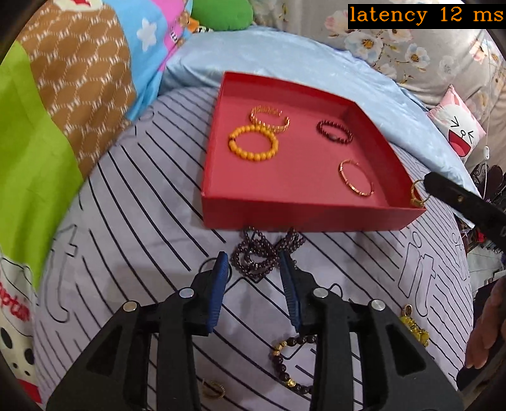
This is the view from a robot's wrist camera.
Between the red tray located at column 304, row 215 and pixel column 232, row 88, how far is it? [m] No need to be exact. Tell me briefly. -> Around 0.24 m.
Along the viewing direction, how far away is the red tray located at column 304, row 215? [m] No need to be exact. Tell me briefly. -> About 0.14 m.
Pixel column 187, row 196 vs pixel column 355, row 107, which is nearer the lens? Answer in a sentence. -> Pixel column 187, row 196 sits closer.
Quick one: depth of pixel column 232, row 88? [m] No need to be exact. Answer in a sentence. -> The camera is 0.27 m from pixel column 232, row 88.
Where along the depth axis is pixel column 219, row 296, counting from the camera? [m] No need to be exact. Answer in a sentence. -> That's 0.09 m.
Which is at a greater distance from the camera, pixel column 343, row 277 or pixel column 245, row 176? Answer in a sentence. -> Pixel column 245, row 176 lies farther out.
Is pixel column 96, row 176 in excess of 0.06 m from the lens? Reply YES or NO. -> YES
